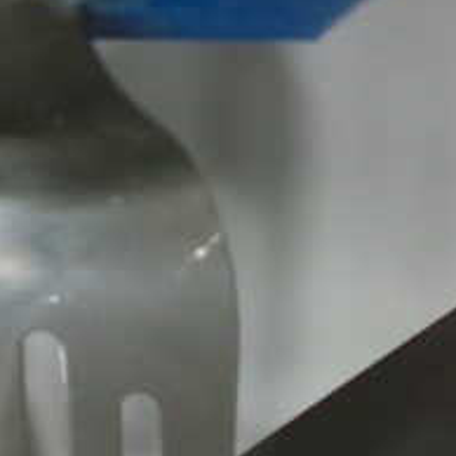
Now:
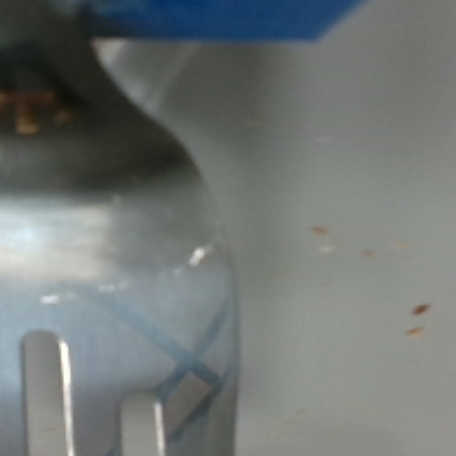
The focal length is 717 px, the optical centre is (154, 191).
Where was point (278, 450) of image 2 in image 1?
out of view
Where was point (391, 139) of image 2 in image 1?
out of view
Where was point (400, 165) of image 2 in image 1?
out of view
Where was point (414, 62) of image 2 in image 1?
out of view
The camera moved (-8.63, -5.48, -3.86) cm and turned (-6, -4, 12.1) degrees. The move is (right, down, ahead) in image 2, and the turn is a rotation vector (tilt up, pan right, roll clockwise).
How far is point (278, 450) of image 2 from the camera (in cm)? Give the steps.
Same point in image 1: out of view, so can't triangulate
Depth ≈ 16.2 cm
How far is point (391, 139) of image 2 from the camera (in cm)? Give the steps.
Same point in image 1: out of view, so can't triangulate
Depth ≈ 12.2 cm
